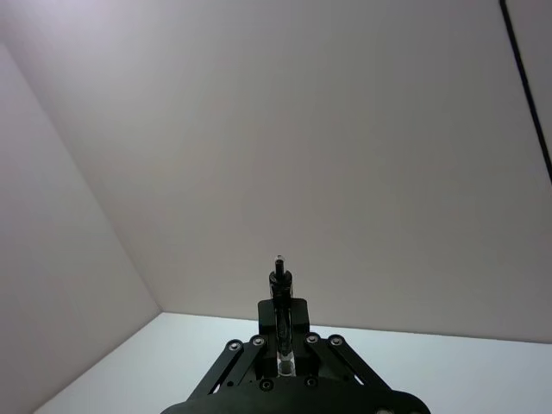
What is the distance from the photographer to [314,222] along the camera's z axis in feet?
1.62

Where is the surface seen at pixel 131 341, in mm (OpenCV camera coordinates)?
(-359, 338, 846)

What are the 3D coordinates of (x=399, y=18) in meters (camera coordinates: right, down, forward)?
(0.119, -0.180, 0.321)

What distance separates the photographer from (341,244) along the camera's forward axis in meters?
0.48

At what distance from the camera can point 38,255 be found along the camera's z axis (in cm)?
75.0

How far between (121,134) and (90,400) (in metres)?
0.55

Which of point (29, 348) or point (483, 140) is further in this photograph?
point (29, 348)

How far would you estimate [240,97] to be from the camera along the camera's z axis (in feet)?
1.56

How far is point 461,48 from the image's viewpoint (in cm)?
30.2

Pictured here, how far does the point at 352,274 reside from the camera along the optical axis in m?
0.49

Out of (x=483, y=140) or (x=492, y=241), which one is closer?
(x=483, y=140)

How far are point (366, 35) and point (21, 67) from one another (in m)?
0.89

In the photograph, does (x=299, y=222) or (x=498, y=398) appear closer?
(x=498, y=398)

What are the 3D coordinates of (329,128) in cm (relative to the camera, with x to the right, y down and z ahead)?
(6.7, -9.6, 41.5)

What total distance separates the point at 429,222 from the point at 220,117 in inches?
12.93

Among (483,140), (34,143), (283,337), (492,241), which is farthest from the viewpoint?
(34,143)

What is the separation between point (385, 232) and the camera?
0.43 meters

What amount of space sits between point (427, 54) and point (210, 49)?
0.945ft

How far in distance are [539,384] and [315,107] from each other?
37.4 centimetres

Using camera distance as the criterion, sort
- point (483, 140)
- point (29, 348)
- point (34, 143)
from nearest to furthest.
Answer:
point (483, 140), point (29, 348), point (34, 143)

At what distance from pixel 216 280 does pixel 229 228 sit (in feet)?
0.53

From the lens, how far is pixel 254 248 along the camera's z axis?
60.1 cm

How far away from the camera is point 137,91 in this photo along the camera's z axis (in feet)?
1.96
